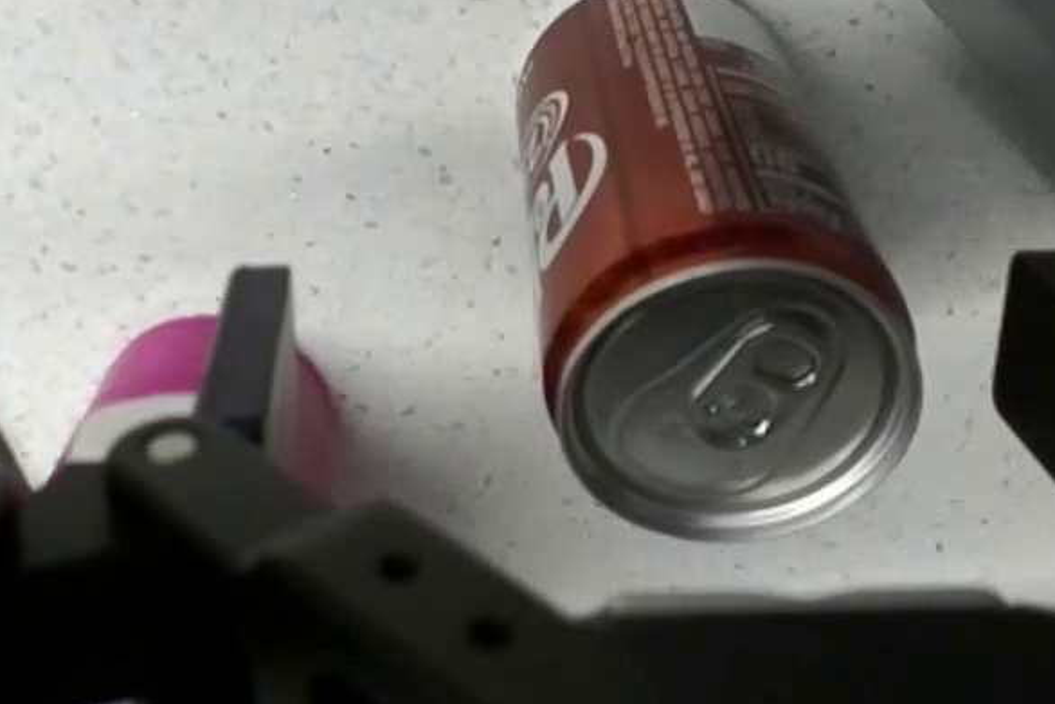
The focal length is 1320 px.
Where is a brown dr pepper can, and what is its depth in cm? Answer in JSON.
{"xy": [713, 251], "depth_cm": 18.2}
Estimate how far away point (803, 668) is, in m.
0.091
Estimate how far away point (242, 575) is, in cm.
9.6
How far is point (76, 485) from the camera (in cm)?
11.9
